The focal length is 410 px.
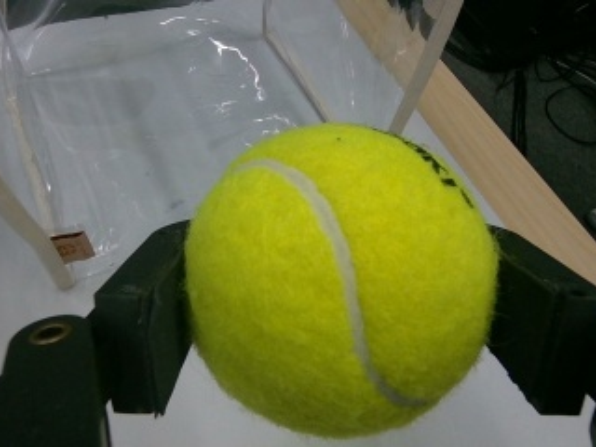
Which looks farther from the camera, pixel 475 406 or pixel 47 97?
pixel 47 97

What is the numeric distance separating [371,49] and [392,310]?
0.430m

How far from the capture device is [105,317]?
0.067 m

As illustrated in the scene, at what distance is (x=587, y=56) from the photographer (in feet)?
5.287

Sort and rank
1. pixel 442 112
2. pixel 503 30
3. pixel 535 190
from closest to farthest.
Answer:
pixel 535 190 < pixel 442 112 < pixel 503 30

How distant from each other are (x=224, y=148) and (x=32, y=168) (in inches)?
5.76

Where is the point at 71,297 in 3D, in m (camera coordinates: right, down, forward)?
(-0.149, 0.049, 0.266)

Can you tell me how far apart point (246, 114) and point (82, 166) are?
0.142 m

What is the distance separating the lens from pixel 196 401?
0.812 feet

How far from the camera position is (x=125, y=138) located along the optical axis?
13.06 inches

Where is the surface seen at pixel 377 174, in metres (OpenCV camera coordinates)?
(0.013, -0.008, 0.069)

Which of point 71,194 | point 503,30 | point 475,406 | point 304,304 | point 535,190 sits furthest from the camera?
point 503,30

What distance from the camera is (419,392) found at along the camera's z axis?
0.222 ft

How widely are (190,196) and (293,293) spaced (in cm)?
26.6

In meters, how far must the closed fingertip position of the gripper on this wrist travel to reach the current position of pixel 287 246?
0.049

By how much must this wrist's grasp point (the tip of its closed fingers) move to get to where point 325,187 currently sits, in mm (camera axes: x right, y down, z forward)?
(-4, -12, -45)

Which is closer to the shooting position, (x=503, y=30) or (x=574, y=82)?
(x=503, y=30)

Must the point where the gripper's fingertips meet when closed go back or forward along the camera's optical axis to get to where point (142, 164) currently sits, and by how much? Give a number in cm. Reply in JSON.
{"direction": "forward", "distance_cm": 20.9}

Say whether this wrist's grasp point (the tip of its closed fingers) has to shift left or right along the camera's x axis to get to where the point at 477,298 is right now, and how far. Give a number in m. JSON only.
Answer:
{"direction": "right", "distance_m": 0.022}

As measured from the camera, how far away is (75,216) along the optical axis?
11.53 inches

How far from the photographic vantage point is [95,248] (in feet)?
0.931

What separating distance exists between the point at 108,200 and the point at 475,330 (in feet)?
0.957

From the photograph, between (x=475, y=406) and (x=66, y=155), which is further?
(x=66, y=155)

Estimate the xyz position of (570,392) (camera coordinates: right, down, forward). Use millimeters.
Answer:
(49, 30, 72)

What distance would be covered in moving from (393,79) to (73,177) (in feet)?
1.038

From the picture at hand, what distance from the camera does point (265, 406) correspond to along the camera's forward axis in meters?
0.072

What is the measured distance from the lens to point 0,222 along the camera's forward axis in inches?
11.11
